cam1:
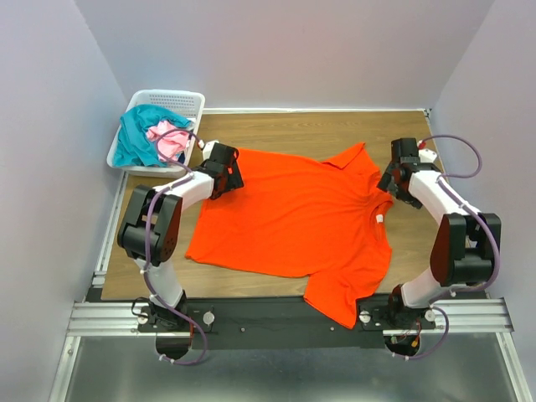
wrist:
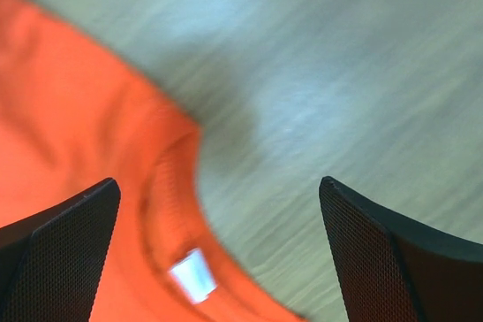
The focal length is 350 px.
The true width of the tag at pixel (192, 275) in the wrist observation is 2.0 centimeters.
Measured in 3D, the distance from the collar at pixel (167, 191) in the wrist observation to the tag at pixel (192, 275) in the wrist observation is 5.2 centimeters.
